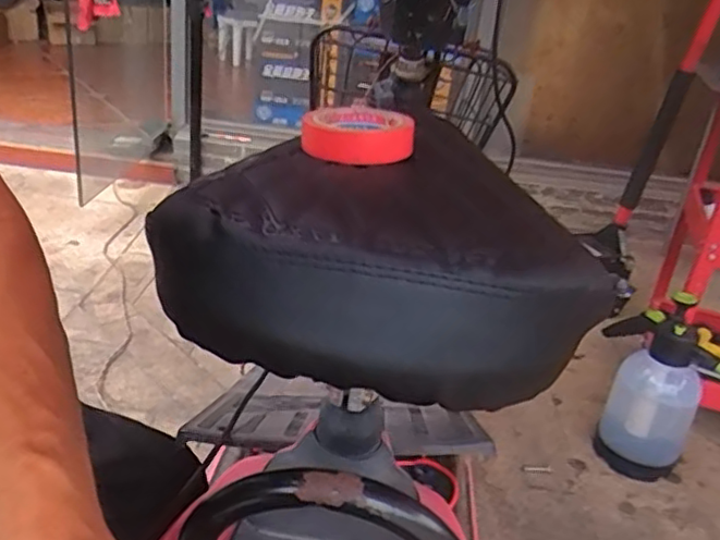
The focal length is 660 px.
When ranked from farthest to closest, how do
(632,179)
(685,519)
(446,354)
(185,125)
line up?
1. (632,179)
2. (185,125)
3. (685,519)
4. (446,354)

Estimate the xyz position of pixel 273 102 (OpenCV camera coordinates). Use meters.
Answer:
(-0.278, -0.539, 2.128)

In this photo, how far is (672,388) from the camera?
3.972ft

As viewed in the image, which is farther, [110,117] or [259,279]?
[110,117]

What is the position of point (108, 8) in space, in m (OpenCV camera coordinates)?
(-0.579, -0.604, 1.497)

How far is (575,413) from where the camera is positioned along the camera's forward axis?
4.596 feet

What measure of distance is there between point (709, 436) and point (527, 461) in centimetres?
44.0

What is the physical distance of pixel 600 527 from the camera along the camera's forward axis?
44.14 inches

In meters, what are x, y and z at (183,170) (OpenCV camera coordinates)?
(-0.566, -0.320, 2.101)

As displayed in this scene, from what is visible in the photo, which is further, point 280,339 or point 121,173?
point 121,173

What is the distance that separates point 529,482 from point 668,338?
0.351 meters

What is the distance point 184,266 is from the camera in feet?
0.869

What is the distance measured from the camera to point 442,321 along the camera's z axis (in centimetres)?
24.5

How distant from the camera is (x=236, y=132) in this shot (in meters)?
2.083

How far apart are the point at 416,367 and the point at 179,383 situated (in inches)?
45.45

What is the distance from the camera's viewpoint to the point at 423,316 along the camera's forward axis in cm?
24.4

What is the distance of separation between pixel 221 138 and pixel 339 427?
70.25 inches

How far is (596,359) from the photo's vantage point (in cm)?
161.5

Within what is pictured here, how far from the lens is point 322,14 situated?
73.73 inches

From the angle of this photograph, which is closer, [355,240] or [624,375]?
[355,240]

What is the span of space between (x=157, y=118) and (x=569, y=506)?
1.848 metres

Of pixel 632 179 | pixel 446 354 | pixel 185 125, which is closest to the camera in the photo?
pixel 446 354

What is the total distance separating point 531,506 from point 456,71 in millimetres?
734
